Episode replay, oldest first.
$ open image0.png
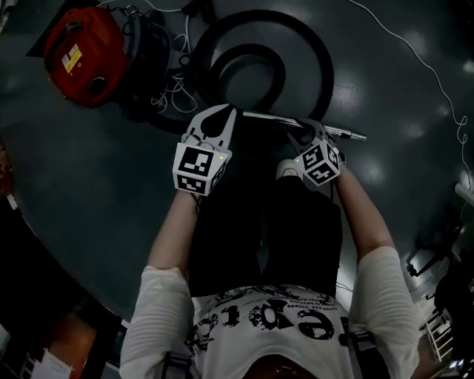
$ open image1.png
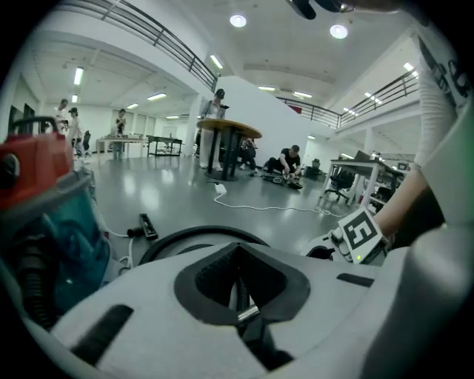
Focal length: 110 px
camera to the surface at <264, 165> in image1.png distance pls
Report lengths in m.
4.08
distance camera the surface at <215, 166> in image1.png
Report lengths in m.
2.23
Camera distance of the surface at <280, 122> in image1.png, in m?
3.58
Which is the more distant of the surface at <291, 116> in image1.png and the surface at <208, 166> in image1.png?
surface at <291, 116> in image1.png
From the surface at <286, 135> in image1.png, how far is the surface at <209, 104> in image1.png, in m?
3.01
